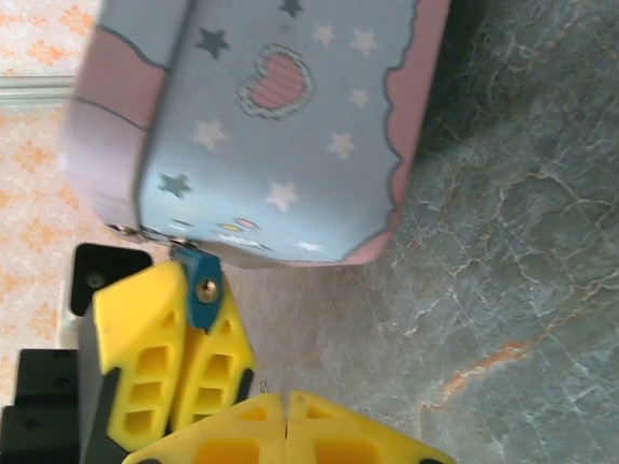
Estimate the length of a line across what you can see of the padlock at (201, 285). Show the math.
Physical size ≈ 1.2 cm
Endpoints: (187, 289), (223, 280)
Apparent size = √((223 − 187)² + (289 − 280)²) = 37 px
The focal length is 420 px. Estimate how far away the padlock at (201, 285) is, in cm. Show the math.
Depth = focal length × physical size / apparent size = 420 × 1.2 / 37 = 13.6 cm
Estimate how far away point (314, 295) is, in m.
0.296
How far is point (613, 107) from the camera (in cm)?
9.5
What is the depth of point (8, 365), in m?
0.637
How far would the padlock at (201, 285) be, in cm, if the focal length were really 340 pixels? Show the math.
Depth = focal length × physical size / apparent size = 340 × 1.2 / 37 = 11.0 cm
